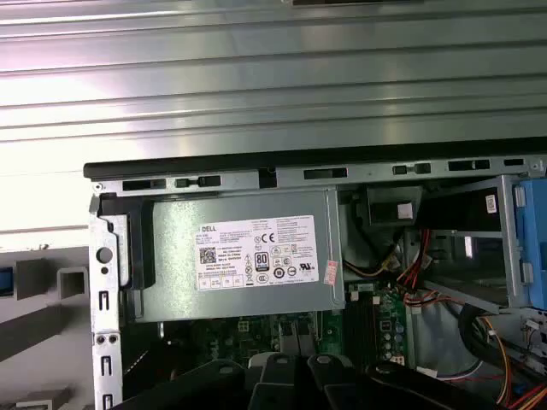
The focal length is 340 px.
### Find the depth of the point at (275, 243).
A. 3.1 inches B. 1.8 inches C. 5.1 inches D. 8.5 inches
D

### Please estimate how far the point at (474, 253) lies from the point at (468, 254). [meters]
0.007 meters.

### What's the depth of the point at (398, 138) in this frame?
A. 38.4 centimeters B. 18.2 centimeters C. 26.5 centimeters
A

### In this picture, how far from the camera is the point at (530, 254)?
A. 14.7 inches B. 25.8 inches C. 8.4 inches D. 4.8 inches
C

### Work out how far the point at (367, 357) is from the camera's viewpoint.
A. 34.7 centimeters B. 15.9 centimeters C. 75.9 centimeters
A

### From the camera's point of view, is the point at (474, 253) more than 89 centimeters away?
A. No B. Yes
A

